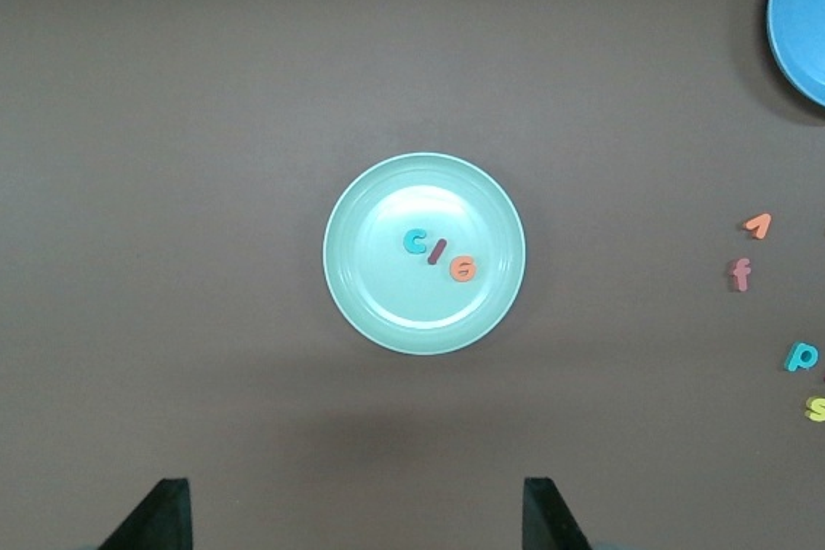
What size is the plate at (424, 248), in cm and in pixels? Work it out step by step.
True size ≈ 19.6 cm
Opposite edges: (424, 153), (424, 354)
Size in pixels = 354 - 153 = 201 px
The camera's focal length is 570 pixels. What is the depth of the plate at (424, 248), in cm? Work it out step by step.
Distance from the camera = focal length × true size / size in pixels = 570 × 19.6 / 201 = 55.6 cm
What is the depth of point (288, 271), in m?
0.577
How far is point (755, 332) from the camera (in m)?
0.574
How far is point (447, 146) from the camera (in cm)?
56.4
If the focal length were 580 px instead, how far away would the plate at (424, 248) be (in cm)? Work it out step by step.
Distance from the camera = focal length × true size / size in pixels = 580 × 19.6 / 201 = 56.6 cm
